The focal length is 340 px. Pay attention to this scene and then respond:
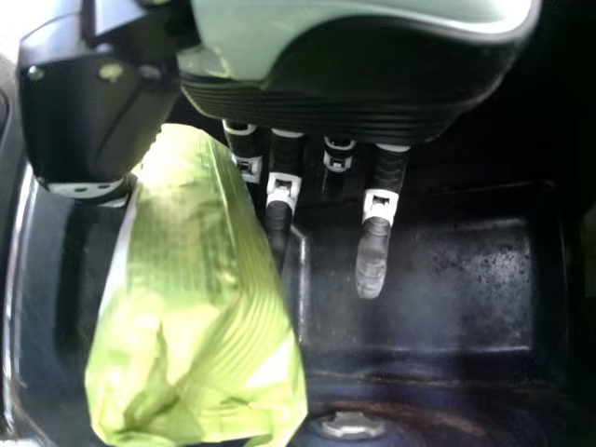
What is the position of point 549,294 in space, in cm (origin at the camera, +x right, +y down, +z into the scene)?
(21.4, 8.4, 25.2)

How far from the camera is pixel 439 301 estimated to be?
12.41 inches

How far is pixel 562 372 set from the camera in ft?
0.694

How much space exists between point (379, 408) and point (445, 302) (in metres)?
0.121

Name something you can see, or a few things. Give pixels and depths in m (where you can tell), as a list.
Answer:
- dark oven floor [428,290]: 0.323 m
- packet [196,297]

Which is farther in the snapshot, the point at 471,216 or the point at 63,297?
the point at 471,216

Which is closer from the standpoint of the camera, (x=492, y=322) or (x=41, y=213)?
(x=41, y=213)

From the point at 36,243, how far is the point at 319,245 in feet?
0.944

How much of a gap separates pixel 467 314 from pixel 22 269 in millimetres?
363

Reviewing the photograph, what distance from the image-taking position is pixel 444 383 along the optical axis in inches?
10.73

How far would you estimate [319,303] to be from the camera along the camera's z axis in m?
0.379

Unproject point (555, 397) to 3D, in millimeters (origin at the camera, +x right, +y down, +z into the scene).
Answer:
(182, 146, 184)

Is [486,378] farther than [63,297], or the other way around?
[486,378]

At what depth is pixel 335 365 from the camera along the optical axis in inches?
13.77

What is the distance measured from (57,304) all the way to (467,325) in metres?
0.341

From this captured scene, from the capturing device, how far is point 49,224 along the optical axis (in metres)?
0.180

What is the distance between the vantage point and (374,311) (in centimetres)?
34.6

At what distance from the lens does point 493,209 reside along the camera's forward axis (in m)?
0.300
